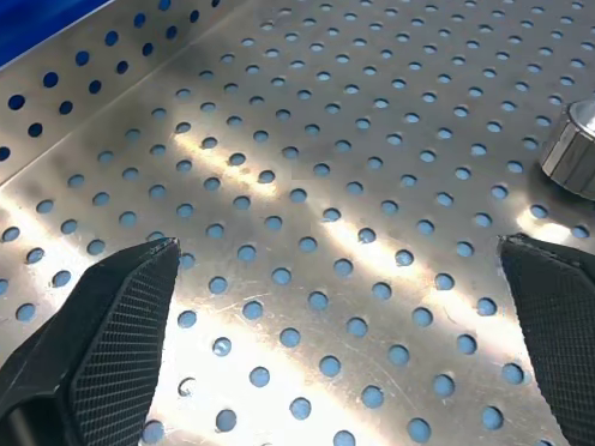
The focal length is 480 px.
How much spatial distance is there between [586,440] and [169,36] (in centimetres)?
22.2

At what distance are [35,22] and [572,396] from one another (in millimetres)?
218

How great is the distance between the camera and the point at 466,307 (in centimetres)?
16.6

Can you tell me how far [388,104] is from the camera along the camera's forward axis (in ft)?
0.711

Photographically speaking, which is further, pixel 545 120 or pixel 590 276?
pixel 545 120

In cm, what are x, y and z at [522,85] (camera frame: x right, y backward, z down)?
(10.9, -22.8, -6.7)

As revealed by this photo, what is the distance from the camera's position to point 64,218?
181 millimetres

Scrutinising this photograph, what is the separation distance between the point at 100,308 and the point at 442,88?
0.199 metres

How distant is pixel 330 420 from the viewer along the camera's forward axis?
5.74 inches

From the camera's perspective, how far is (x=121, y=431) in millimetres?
70

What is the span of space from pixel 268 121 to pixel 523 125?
115mm

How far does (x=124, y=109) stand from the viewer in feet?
0.701

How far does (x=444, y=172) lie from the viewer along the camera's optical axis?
19.7cm

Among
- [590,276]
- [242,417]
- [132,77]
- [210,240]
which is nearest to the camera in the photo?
[590,276]

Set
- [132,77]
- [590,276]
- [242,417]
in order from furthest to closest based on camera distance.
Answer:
[132,77] > [242,417] > [590,276]

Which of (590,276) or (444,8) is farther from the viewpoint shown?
(444,8)

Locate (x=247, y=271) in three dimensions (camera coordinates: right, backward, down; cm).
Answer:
(-1.8, -17.1, 1.7)

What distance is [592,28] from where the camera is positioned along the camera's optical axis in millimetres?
252

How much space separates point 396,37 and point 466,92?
1.98 inches

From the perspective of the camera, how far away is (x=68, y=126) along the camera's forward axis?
0.203 metres

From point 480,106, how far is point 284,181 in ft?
0.329

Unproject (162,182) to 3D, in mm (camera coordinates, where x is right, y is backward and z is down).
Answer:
(-56, -192, -17)

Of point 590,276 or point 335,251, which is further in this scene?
point 335,251
